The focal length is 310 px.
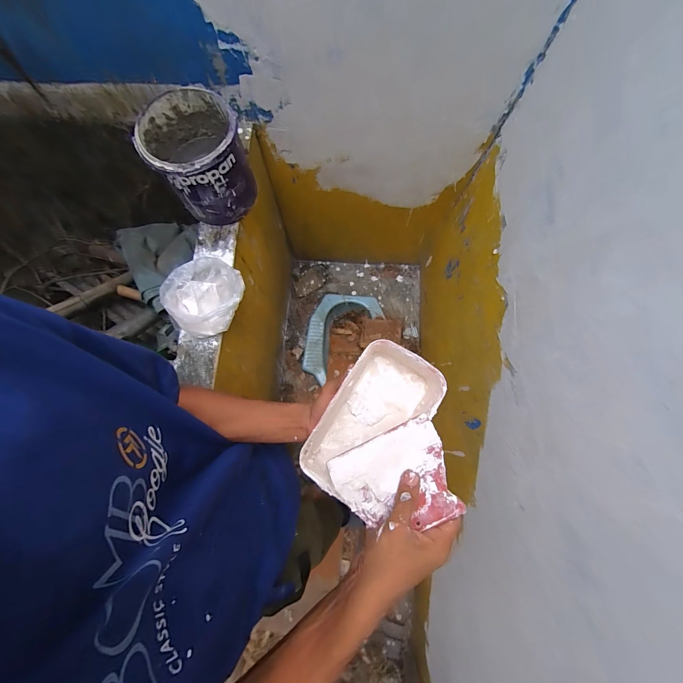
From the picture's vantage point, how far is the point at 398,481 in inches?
12.90

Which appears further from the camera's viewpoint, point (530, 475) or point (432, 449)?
point (530, 475)

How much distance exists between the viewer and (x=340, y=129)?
798mm

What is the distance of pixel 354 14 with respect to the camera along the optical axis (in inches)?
22.01

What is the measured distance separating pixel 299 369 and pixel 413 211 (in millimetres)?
784

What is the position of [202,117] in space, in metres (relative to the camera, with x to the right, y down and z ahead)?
(-0.290, -0.467, 0.644)

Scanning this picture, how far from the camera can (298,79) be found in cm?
67.9

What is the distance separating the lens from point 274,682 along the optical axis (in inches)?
11.11

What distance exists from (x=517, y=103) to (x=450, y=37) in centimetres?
21.6

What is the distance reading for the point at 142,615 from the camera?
0.220 meters

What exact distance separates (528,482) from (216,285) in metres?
0.731

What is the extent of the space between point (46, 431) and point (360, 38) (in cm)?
78.9

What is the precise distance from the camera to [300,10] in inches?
21.81

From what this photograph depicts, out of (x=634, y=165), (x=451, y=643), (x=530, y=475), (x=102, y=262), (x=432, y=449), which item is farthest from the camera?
(x=102, y=262)

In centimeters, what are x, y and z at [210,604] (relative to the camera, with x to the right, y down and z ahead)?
(-11.8, 23.6, 27.7)

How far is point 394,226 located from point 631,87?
76.4 centimetres

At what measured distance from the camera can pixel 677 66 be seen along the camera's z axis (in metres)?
0.350

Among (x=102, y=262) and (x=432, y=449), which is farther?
(x=102, y=262)

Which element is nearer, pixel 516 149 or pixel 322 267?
pixel 516 149

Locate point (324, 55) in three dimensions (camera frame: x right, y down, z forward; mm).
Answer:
(-35, -580, 627)

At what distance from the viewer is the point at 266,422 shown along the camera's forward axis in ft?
1.423

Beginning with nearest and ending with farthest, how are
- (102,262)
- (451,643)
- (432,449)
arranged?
(432,449) < (451,643) < (102,262)

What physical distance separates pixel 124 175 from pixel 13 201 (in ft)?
1.270
